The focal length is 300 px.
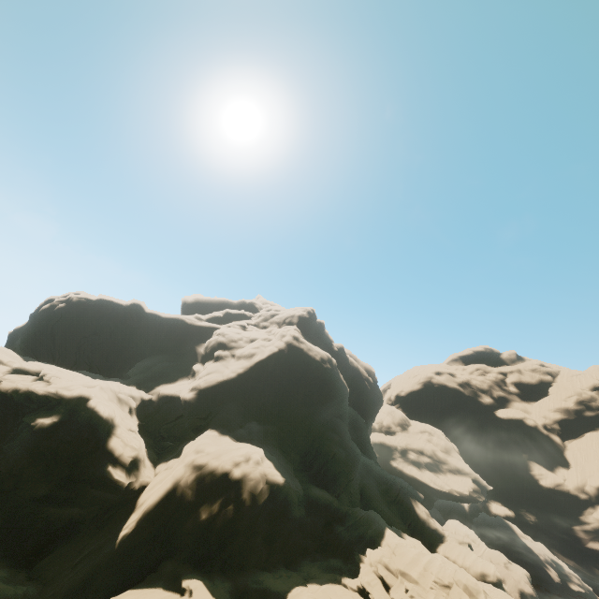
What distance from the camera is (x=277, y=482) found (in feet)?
83.2

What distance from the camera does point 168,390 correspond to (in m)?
33.6

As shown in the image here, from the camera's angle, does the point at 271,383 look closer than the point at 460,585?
No

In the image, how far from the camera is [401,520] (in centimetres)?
3922

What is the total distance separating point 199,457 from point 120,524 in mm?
6380

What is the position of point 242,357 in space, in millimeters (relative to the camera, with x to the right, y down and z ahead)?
(-7663, 7790, 40531)

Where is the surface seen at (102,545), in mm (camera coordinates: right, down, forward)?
(-13002, 16214, 19766)

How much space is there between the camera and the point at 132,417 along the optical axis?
2884 centimetres

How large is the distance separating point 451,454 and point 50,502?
281 feet

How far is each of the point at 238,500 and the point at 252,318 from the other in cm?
3895

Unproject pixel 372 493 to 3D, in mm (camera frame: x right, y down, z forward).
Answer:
(9339, 25005, 38562)

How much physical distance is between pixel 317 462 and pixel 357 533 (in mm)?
8325

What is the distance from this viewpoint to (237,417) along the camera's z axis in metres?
33.5

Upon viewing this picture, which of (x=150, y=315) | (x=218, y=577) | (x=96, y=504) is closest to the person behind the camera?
(x=218, y=577)

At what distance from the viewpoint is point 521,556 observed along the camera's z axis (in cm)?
6272

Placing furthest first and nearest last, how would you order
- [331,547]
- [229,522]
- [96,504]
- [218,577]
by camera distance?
[331,547], [96,504], [229,522], [218,577]

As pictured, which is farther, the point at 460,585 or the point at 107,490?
the point at 107,490

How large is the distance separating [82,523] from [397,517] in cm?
3533

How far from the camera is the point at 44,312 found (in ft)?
144

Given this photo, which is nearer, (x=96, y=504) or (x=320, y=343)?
(x=96, y=504)

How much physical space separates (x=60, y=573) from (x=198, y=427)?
43.2ft

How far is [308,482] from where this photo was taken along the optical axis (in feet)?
105

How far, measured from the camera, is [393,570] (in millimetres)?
20891
